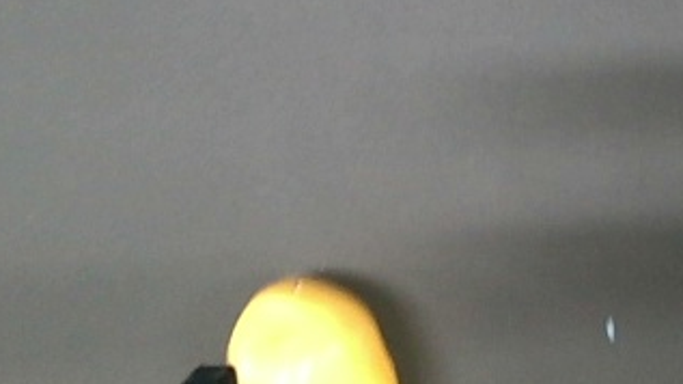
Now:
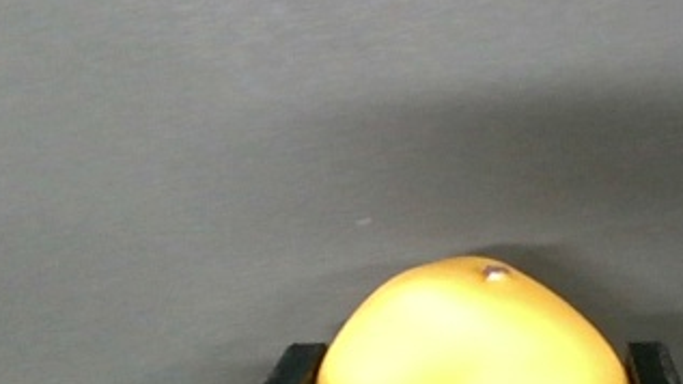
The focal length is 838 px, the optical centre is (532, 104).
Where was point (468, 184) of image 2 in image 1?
[370, 259]
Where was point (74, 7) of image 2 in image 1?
[187, 160]
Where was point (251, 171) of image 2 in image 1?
[266, 244]
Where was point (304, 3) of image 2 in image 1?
[297, 167]
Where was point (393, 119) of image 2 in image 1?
[336, 225]
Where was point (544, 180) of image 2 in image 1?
[407, 260]
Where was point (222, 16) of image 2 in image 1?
[258, 170]
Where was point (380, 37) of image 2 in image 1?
[332, 187]
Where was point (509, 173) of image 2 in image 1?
[391, 255]
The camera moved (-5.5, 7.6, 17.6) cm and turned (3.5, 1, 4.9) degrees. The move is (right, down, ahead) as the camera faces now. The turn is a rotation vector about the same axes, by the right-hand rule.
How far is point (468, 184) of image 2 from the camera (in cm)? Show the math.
Match in image 1: (370, 259)
Lens distortion: small
Corrected for the turn = (370, 259) rotated by (-3.5, -1, -4.9) degrees = (369, 327)
Disparity in y = 327 - 184 = 143 px
Pixels from centre = 327 - 104 = 223 px
Depth = (focal length * move down - pixels from centre * move ahead) / disparity = (838 * 7.6 - 223 * 17.6) / 143 = (6368.8 - 3924.8) / 143 = 2444 / 143 = 17.1 cm
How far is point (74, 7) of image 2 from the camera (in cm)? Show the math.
Match in image 1: (187, 160)
Lens distortion: small
Corrected for the turn = (187, 160) rotated by (-3.5, -1, -4.9) degrees = (176, 243)
Disparity in y = 243 - 7 = 236 px
Pixels from centre = 243 - 104 = 139 px
Depth = (focal length * move down - pixels from centre * move ahead) / disparity = (838 * 7.6 - 139 * 17.6) / 236 = (6368.8 - 2446.4) / 236 = 3922.4 / 236 = 16.6 cm
